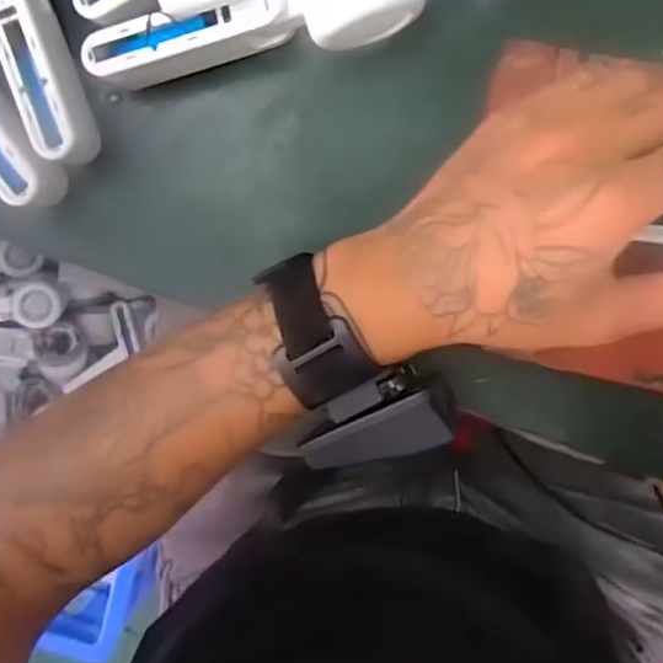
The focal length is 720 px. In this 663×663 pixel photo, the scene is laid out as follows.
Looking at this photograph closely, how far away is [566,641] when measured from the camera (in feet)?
1.379

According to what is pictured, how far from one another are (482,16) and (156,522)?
289mm

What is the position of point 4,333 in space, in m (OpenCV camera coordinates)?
(-0.365, 0.000, 0.807)

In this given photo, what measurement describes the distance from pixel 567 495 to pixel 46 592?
13.98 inches

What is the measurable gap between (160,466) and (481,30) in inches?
10.29

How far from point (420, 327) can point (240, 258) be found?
13.5 cm

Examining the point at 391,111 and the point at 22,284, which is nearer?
the point at 391,111

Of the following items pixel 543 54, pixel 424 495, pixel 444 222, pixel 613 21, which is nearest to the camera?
pixel 444 222

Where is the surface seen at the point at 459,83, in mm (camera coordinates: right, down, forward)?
(67, -130, 361)

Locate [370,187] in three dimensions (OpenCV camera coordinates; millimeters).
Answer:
(21, -77, 375)

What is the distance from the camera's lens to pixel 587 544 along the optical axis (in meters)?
0.519

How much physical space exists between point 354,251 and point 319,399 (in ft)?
0.207

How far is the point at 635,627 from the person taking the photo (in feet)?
1.677

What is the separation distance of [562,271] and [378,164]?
0.460 ft

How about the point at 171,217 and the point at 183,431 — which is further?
the point at 171,217

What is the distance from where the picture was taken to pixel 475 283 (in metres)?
0.277

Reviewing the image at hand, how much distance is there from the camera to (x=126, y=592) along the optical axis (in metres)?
0.736

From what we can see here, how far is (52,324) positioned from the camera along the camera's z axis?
80.7 centimetres

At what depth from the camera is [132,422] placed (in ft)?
1.018

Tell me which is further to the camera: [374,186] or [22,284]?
[22,284]

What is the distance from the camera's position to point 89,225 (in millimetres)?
381

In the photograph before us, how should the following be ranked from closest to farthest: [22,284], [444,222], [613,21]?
1. [444,222]
2. [613,21]
3. [22,284]

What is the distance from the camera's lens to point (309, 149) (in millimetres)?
372
